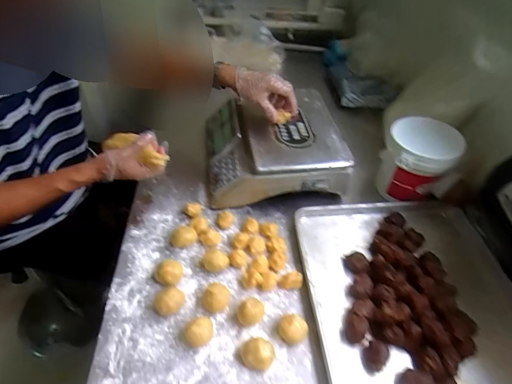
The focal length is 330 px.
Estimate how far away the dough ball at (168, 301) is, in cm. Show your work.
Endpoints: (152, 301), (185, 301)
Actual size ≈ 5.8 cm
Apparent size = 185 - 152 = 33 px
Distance from the camera = focal length * actual size / apparent size = 330 * 5.8 / 33 = 58.0 cm
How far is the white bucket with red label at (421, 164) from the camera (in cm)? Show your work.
Endpoints: (380, 153), (464, 153)
Actual size ≈ 19.9 cm
Apparent size = 464 - 380 = 84 px
Distance from the camera = focal length * actual size / apparent size = 330 * 19.9 / 84 = 78.2 cm
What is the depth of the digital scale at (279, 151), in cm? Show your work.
Endpoints: (205, 159), (354, 159)
Actual size ≈ 38.1 cm
Apparent size = 354 - 205 = 149 px
Distance from the camera = focal length * actual size / apparent size = 330 * 38.1 / 149 = 84.4 cm
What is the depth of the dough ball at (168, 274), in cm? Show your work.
Endpoints: (153, 273), (183, 273)
Actual size ≈ 5.8 cm
Apparent size = 183 - 153 = 30 px
Distance from the camera = focal length * actual size / apparent size = 330 * 5.8 / 30 = 63.8 cm
